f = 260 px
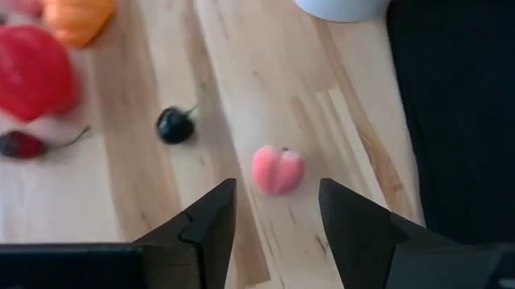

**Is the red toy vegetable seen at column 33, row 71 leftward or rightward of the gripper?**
left

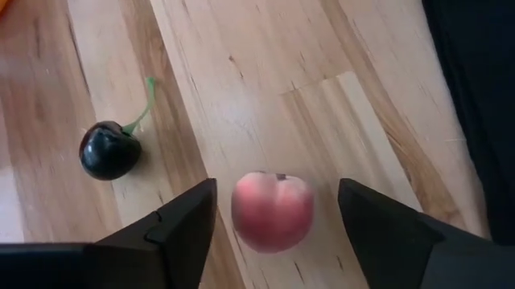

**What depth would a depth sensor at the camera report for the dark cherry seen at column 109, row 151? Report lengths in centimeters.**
11

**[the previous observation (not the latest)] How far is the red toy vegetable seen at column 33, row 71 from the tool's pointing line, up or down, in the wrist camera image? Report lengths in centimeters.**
up 4

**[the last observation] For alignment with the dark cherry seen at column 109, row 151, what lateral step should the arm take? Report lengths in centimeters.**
left 7

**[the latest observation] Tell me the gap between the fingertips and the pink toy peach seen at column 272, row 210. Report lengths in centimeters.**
2

